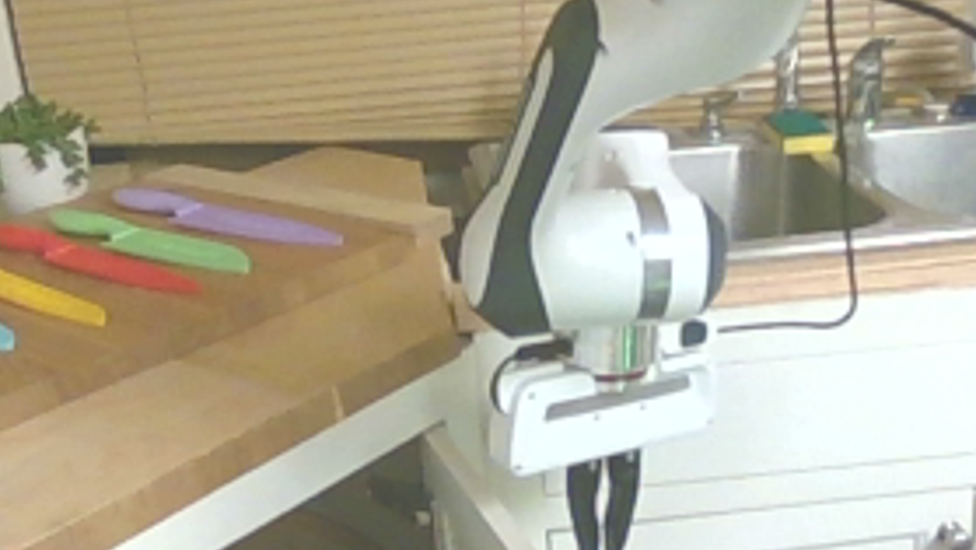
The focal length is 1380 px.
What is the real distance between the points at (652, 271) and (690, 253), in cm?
2.9
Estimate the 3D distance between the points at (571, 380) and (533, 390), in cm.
3.4
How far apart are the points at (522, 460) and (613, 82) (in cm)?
34.5
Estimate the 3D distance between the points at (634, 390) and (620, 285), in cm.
18.3
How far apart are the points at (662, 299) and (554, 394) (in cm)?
14.5
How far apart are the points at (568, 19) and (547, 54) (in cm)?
3.2
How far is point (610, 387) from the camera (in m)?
1.066
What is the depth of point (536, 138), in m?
0.836
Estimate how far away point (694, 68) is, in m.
0.783
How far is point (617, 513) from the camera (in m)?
1.112
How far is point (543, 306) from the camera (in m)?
0.911
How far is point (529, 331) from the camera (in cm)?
92.7
